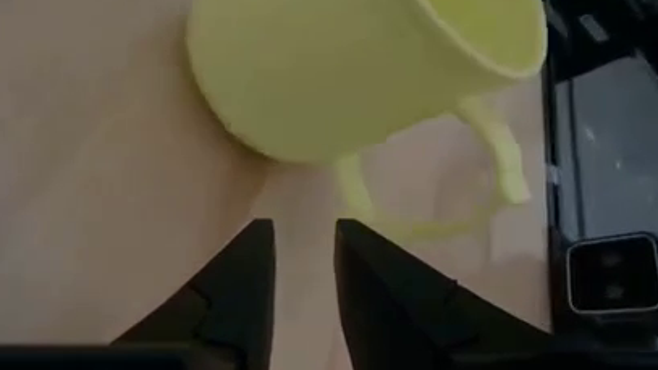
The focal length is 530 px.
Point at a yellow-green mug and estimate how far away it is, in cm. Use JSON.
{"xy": [366, 20], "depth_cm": 12.8}
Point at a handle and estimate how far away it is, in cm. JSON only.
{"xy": [474, 112], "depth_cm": 14.2}
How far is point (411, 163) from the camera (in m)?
0.260
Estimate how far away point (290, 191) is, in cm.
20.3
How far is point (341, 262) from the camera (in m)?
0.096
